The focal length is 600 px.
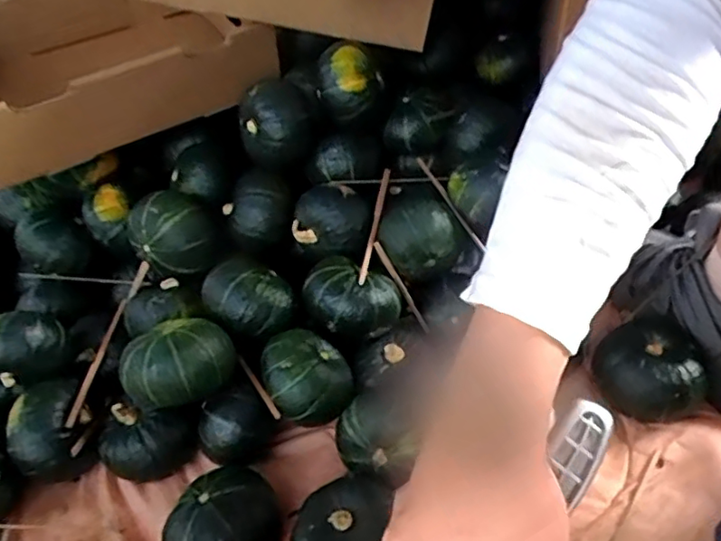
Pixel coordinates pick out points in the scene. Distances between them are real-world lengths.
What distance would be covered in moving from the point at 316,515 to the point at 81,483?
9.73 inches

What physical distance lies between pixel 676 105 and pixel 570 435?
15.0cm

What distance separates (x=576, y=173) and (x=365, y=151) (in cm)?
45.1

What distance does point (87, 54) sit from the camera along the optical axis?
33.53 inches

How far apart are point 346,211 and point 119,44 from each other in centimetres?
49.3

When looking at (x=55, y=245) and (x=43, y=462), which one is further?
(x=55, y=245)

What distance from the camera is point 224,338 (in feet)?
1.782

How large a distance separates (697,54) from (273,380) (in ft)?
1.341

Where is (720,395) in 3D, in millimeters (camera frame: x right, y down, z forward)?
(336, 117, 540)

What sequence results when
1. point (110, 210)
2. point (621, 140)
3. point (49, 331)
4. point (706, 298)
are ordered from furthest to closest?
point (110, 210) > point (49, 331) > point (706, 298) > point (621, 140)

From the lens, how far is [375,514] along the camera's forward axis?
1.565ft

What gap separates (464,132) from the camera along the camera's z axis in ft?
2.132

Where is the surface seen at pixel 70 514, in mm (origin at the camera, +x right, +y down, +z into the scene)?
(-266, 224, 561)

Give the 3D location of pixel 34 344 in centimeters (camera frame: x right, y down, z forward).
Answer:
(-30.8, 7.0, 58.0)

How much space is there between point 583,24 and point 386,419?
35.5 cm

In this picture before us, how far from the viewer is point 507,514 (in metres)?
0.233

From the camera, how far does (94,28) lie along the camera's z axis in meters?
0.771

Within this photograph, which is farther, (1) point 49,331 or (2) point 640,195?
(1) point 49,331

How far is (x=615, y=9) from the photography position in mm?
250

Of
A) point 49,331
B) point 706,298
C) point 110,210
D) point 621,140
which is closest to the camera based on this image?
point 621,140

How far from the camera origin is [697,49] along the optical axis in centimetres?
23.8

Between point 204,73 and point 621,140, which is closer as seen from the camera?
point 621,140

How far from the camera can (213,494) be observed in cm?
49.3
